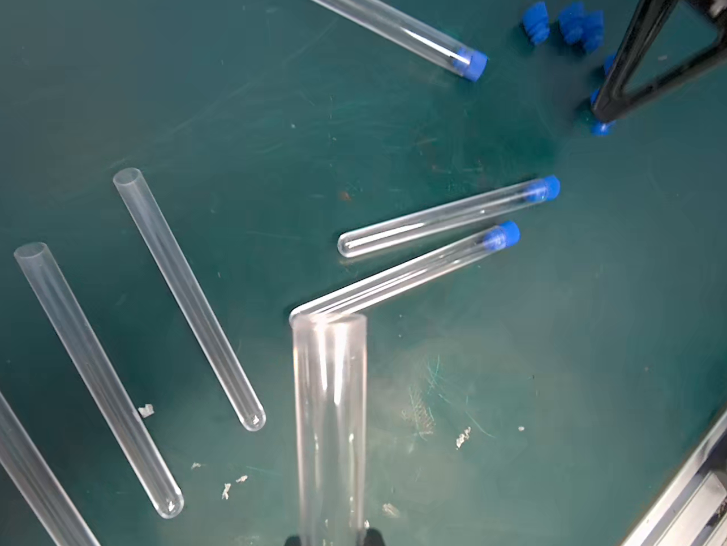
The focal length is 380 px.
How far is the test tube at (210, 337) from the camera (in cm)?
20.1
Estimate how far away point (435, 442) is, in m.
0.23
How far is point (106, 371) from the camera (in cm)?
20.0
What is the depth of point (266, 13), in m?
0.24
